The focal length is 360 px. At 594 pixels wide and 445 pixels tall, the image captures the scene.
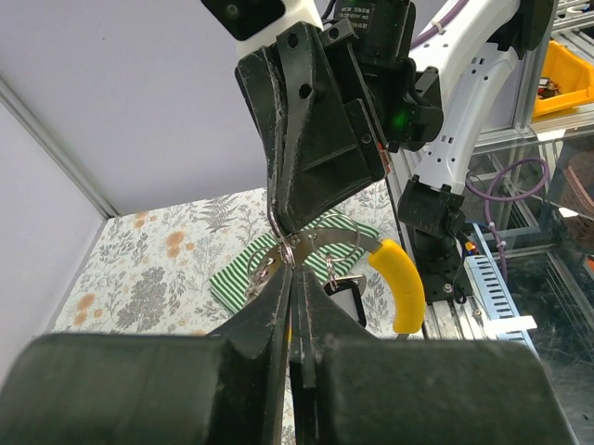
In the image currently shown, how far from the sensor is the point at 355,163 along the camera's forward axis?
0.21 meters

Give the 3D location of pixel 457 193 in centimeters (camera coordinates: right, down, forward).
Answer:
(21.8, -4.7, 49.6)

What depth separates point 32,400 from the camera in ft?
0.10

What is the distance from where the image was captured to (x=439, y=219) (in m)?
0.49

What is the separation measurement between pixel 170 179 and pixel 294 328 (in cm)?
89.6

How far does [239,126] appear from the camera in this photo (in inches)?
31.66

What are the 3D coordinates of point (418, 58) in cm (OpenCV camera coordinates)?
(11.9, -16.9, 35.9)

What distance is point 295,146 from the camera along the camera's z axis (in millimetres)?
179

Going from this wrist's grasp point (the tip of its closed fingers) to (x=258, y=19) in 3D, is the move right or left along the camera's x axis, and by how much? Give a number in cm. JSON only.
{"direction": "left", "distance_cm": 2.1}

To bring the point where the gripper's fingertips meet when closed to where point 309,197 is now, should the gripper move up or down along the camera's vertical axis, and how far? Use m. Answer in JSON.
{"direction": "up", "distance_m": 0.033}

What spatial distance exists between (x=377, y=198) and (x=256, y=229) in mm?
258

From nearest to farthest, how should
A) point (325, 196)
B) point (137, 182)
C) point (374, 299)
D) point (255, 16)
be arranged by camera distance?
point (325, 196), point (255, 16), point (374, 299), point (137, 182)

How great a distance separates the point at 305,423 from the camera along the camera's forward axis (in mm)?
61

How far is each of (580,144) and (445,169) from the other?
42.3 cm

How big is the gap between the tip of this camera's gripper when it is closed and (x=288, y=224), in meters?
0.02

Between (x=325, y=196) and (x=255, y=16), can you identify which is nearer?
(x=325, y=196)

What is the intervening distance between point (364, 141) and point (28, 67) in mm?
805

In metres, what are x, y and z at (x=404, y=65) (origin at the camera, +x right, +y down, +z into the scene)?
(0.088, -0.135, 0.299)

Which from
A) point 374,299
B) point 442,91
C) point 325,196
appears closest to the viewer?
point 325,196

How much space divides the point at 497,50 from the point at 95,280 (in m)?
0.84

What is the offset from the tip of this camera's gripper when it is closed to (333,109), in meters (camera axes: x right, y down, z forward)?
(0.024, -0.086, 0.059)

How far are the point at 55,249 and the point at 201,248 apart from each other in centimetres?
34.3

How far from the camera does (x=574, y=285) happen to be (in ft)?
1.69

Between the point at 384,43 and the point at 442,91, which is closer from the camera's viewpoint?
the point at 384,43

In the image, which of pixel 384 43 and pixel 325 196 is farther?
pixel 384 43

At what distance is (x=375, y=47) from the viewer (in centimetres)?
27.1

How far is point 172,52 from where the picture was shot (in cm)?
69.0
